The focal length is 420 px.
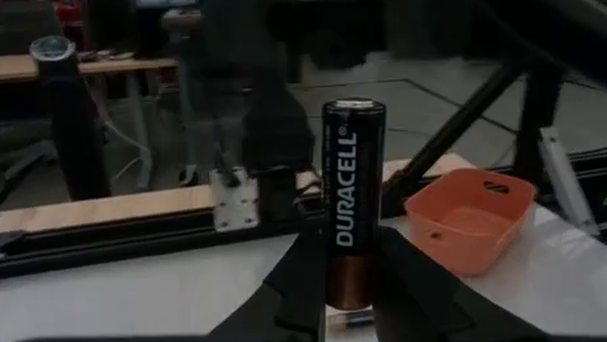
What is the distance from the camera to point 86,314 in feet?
1.375

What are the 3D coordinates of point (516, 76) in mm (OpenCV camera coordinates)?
(270, -120, 528)

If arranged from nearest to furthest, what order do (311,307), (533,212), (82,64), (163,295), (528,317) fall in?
(311,307), (528,317), (163,295), (533,212), (82,64)

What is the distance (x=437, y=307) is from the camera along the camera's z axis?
65 mm

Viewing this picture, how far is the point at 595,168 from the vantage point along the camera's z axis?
25.86 inches

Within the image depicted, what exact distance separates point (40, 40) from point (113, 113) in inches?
77.97

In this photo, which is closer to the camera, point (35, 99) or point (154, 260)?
point (154, 260)

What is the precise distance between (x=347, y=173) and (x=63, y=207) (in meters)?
0.645

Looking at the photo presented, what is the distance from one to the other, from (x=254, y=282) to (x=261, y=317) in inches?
16.09

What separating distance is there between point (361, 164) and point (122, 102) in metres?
3.581

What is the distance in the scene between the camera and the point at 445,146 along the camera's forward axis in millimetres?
545

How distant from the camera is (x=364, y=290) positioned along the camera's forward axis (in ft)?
0.306

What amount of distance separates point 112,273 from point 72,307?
0.058 meters

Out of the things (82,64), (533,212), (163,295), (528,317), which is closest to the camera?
(528,317)

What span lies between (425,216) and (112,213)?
425 millimetres

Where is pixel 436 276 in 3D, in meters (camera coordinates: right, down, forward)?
(0.024, 0.019, 0.076)

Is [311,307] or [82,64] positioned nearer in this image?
[311,307]

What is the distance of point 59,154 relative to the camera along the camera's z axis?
1471 millimetres

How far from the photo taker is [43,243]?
52.2 cm

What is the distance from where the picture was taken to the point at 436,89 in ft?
13.271

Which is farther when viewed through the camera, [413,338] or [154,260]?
[154,260]

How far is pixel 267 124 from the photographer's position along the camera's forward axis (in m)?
0.487

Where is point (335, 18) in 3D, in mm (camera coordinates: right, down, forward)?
(14, -64, 178)
